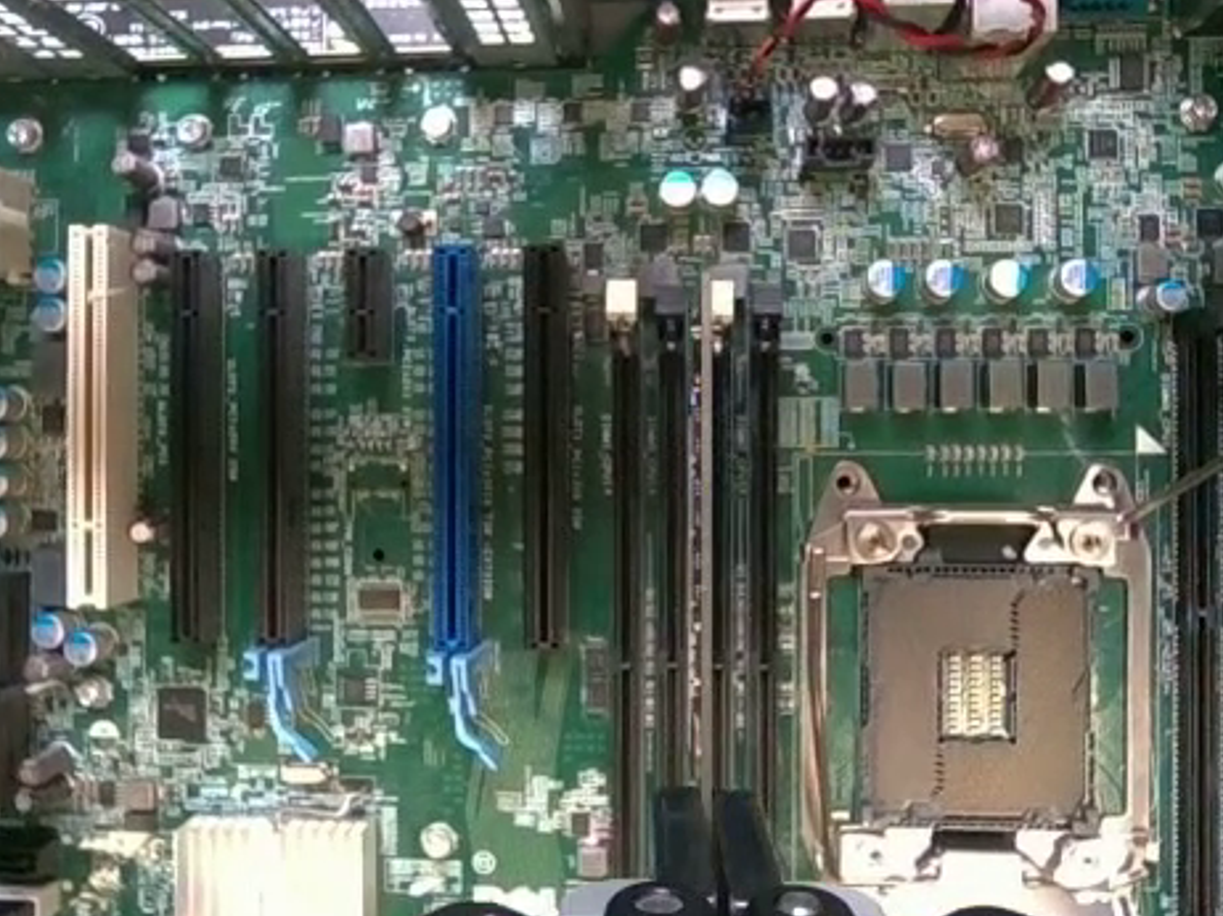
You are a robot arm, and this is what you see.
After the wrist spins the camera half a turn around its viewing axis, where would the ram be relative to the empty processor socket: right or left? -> right
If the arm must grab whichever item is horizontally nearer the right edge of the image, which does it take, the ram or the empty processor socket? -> the empty processor socket
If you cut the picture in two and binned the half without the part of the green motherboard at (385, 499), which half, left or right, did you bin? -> right
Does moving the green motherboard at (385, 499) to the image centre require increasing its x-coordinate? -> yes
